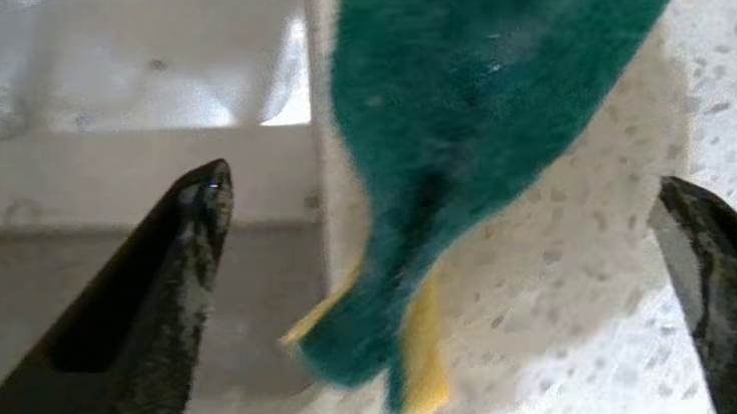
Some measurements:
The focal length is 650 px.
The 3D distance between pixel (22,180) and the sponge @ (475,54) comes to 32.0 centimetres.
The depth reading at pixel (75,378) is 7.5 centimetres.
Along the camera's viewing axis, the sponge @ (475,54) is 11.3 centimetres out.
